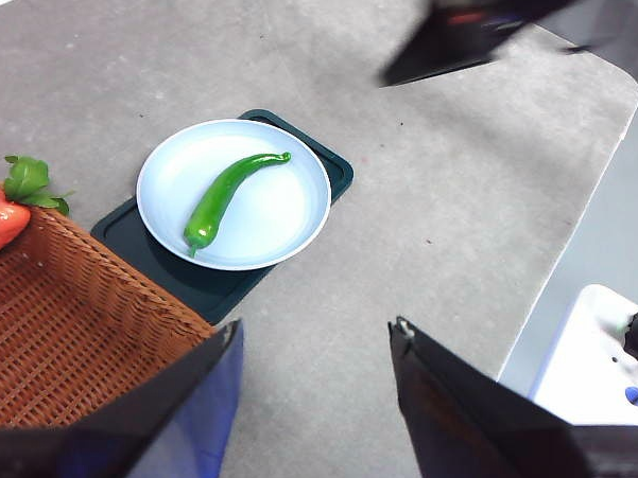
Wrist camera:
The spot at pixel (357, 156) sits 600 millimeters from the camera.
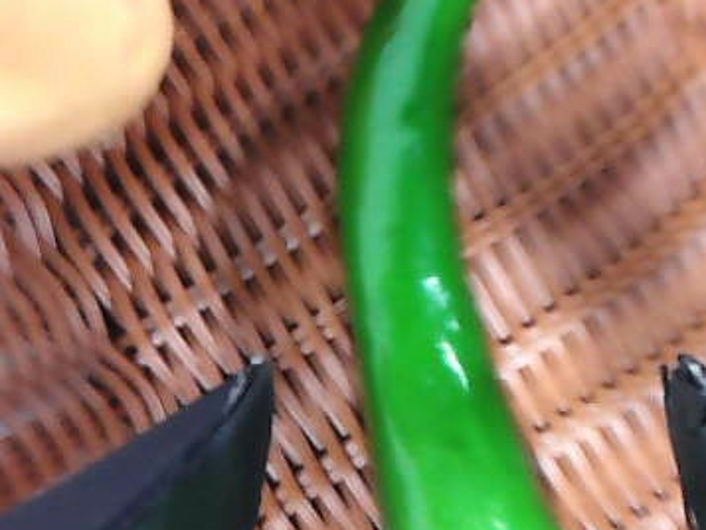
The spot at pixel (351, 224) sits 167 millimeters from the camera.
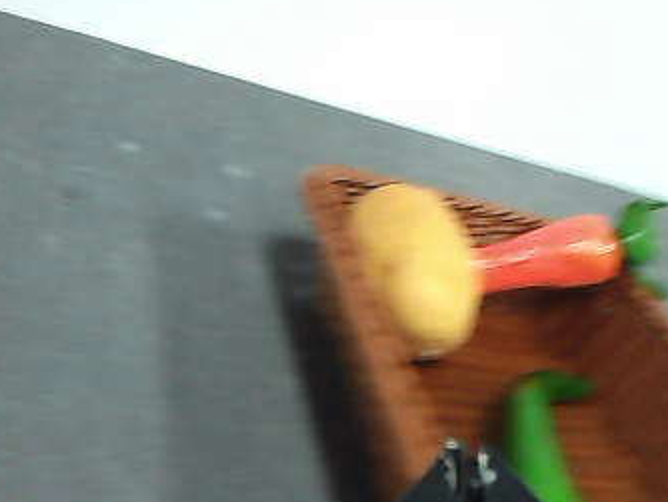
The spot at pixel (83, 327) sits 397 millimeters from the camera.
